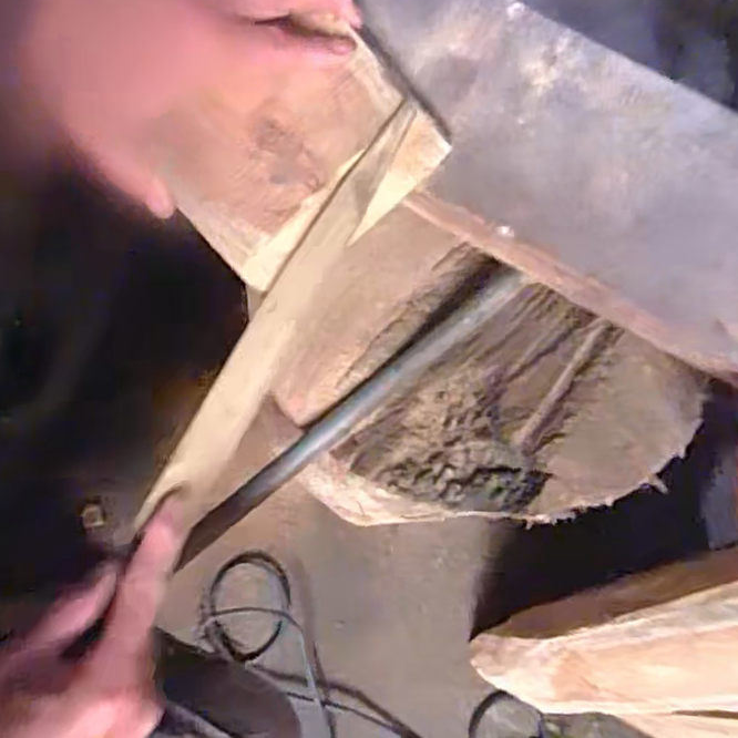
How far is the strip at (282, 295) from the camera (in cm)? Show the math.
Edge pixels: (400, 105), (178, 494)
Real span: about 23.5 cm
Apparent span = sqrt((400 - 178)^2 + (494 - 105)^2) = 448 px
Focal length: about 700 px
Distance = focal length * real span / apparent span = 700 * 23.5 / 448 = 36.7 cm
